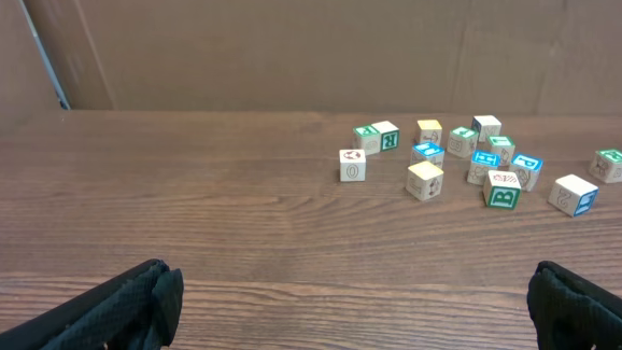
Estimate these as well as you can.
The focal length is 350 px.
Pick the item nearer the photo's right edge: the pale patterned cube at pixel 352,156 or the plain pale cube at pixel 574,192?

The plain pale cube.

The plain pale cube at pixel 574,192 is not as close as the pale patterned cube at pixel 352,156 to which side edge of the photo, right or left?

Left.

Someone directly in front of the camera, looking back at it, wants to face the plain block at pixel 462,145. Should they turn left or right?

Left.

